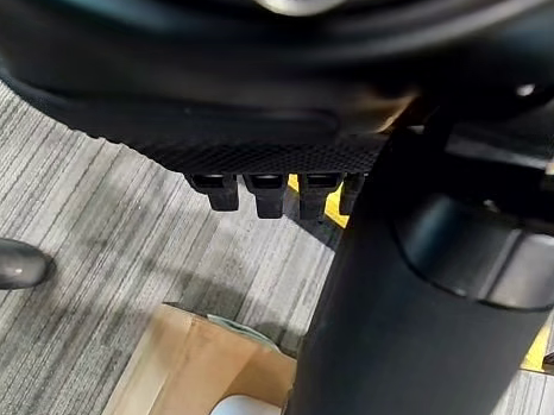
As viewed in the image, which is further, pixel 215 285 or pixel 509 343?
pixel 215 285

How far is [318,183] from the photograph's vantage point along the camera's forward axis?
130 mm

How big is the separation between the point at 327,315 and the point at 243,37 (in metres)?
0.057

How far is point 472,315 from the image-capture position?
2.35 inches

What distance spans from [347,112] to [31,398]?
23.82 inches

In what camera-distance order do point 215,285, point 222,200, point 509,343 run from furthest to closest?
point 215,285 → point 222,200 → point 509,343

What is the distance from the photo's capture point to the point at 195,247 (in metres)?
0.613

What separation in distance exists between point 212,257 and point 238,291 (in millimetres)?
78

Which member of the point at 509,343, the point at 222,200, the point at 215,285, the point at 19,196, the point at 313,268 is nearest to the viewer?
the point at 509,343

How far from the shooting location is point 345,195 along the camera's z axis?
0.507 ft

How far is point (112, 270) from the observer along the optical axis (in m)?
0.550

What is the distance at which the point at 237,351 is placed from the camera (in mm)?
444

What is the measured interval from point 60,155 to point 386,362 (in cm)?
59.1

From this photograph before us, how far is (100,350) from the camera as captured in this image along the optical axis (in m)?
0.524

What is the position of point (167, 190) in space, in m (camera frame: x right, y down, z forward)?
(-0.178, -0.025, 0.606)

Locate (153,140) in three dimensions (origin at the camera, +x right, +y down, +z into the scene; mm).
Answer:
(-23, -13, 72)

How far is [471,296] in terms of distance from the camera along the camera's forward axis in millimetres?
58

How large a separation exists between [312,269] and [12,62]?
682mm

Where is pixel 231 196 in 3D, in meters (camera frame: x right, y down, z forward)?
(-0.020, -0.004, 0.159)

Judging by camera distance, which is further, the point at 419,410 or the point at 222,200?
the point at 222,200

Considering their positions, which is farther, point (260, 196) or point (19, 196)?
point (19, 196)

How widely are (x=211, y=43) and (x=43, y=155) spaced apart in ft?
1.917

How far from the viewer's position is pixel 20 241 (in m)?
0.507
